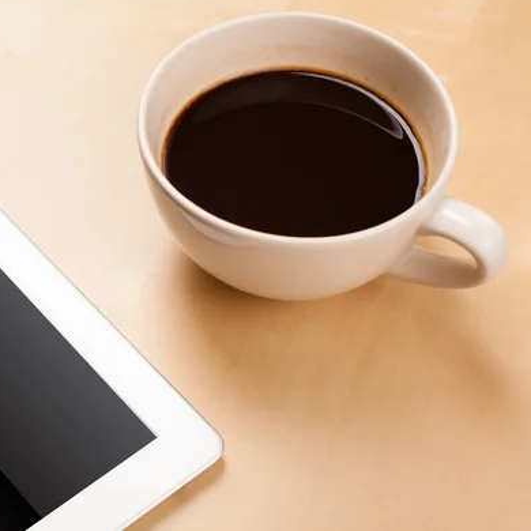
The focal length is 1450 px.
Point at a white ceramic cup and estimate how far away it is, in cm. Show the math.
Location: (323, 252)
Edges: (159, 64), (492, 274)
Size in pixels = sqrt((492 - 159)**2 + (274 - 64)**2) = 394 px
Actual size ~ 12.4 cm
Depth = focal length * actual size / size in pixels = 1450 * 12.4 / 394 = 45.6 cm
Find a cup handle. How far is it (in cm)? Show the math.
Location: (463, 236)
Edges: (395, 277), (501, 228)
Size in pixels = sqrt((501 - 395)**2 + (277 - 228)**2) = 117 px
Actual size ~ 3.6 cm
Depth = focal length * actual size / size in pixels = 1450 * 3.6 / 117 = 44.6 cm
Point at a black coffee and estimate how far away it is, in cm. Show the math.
Location: (294, 155)
Edges: (166, 142), (422, 166)
Size in pixels = sqrt((422 - 166)**2 + (166 - 142)**2) = 257 px
Actual size ~ 8.4 cm
Depth = focal length * actual size / size in pixels = 1450 * 8.4 / 257 = 47.4 cm
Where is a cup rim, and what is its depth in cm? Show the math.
Location: (268, 236)
Edges: (138, 130), (456, 138)
Size in pixels = sqrt((456 - 138)**2 + (138 - 130)**2) = 318 px
Actual size ~ 9.7 cm
Depth = focal length * actual size / size in pixels = 1450 * 9.7 / 318 = 44.2 cm
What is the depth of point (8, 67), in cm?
56.9
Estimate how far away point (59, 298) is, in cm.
49.9
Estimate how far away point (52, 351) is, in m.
0.488
